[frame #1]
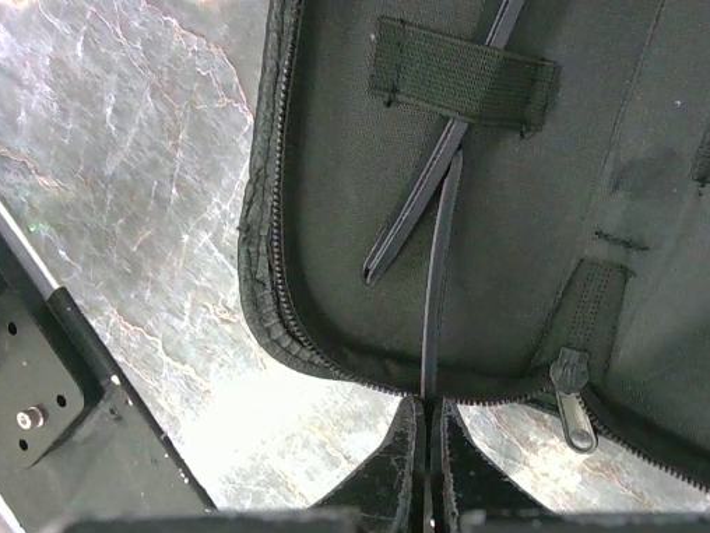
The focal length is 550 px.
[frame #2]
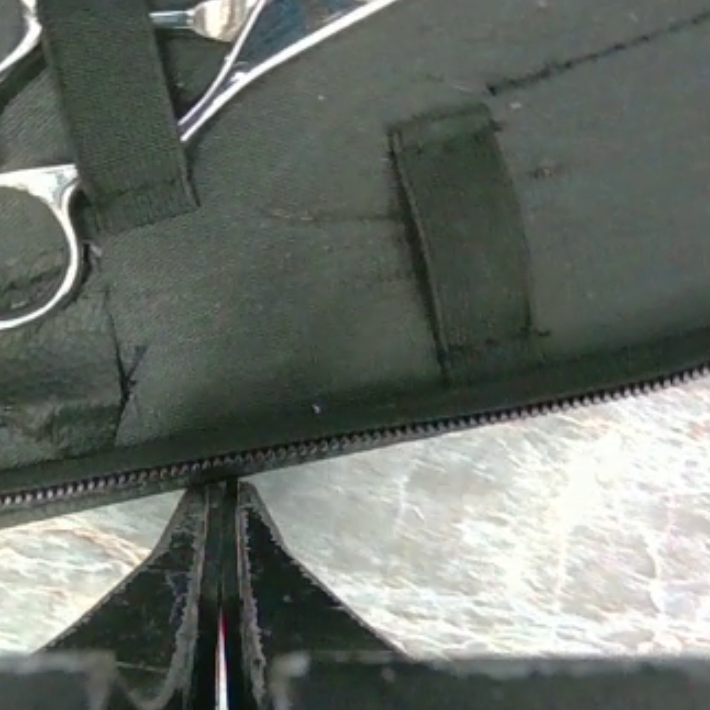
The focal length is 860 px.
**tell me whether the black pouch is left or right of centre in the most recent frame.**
right

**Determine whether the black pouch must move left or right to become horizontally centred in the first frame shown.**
left

